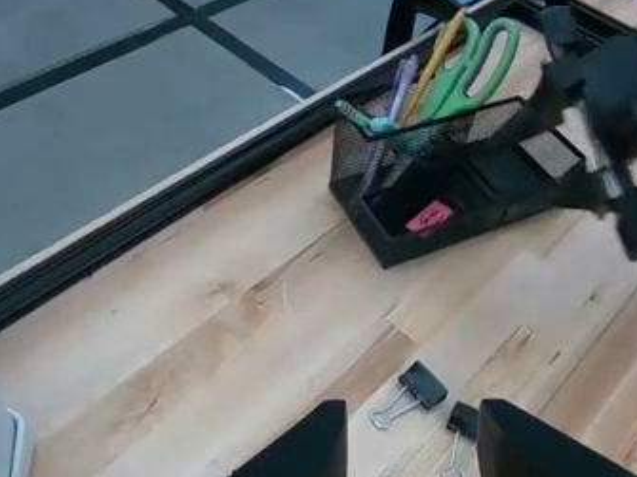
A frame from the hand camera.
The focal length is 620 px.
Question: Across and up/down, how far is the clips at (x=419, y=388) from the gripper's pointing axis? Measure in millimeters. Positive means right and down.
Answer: 31, 145

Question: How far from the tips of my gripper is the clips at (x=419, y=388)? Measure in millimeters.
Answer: 346

